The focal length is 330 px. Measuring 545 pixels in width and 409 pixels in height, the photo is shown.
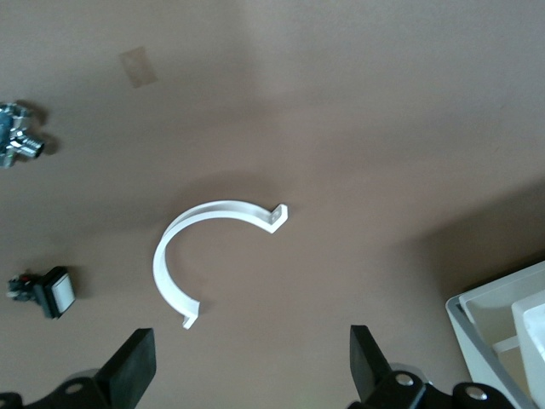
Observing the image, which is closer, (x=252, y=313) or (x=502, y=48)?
(x=502, y=48)

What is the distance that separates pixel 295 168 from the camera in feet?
1.13

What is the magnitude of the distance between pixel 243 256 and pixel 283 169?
4.59 inches

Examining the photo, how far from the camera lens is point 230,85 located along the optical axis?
0.30 metres

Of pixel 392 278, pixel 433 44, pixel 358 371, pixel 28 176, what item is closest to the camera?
pixel 358 371

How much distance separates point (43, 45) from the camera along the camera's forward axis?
10.76 inches

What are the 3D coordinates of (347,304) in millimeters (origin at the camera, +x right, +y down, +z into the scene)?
(96, 129, 439)

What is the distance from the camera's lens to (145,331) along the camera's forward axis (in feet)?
0.47

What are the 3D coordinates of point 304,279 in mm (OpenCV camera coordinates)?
(37, 90, 413)

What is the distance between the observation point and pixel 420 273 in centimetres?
42.5

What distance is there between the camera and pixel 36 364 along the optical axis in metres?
0.44

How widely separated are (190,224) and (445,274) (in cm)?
33.1

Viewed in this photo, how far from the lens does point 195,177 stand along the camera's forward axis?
33.9 centimetres

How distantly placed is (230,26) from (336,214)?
0.708ft

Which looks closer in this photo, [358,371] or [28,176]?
[358,371]

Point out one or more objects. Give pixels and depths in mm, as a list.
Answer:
- small switch [48, 291]: 353 mm
- white C-shaped clip [174, 227]: 347 mm

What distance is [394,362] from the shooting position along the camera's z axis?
50.3cm

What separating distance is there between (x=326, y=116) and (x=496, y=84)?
0.561 ft
